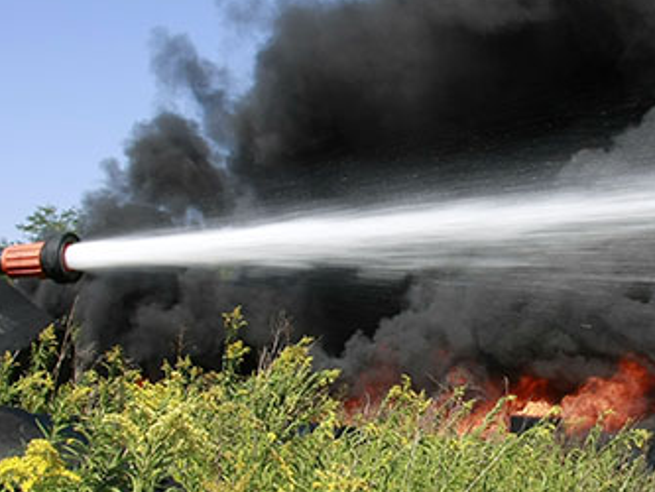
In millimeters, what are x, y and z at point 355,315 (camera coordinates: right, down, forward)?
(349, 853, 15392)

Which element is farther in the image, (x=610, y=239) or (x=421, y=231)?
(x=610, y=239)

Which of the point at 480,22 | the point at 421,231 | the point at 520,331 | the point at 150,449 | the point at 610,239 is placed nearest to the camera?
the point at 150,449

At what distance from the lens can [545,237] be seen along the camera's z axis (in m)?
7.49

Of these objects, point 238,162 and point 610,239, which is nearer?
point 610,239

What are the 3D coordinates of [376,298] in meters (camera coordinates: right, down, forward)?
(0.60, 0.63, 15.14)

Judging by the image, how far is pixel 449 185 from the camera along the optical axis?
17639 millimetres

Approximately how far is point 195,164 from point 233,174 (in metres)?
0.56

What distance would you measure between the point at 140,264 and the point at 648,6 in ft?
37.4

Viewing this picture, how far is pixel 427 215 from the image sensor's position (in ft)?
25.4

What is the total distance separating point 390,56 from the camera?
16629 mm

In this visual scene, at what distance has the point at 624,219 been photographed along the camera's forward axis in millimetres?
8001

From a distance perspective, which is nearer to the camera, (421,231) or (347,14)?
(421,231)

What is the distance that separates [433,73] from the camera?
16.5m

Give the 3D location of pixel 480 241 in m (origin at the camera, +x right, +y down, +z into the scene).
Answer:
(0.90, -0.03, 7.32)

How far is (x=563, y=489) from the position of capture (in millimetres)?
4622

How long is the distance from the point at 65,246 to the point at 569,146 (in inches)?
454

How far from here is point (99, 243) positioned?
13.7 feet

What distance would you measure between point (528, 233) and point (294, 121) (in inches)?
407

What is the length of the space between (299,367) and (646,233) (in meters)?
3.06

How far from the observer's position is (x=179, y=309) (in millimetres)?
15124

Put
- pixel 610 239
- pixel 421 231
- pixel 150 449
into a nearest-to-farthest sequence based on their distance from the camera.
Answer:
pixel 150 449 < pixel 421 231 < pixel 610 239

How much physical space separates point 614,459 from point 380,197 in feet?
40.1
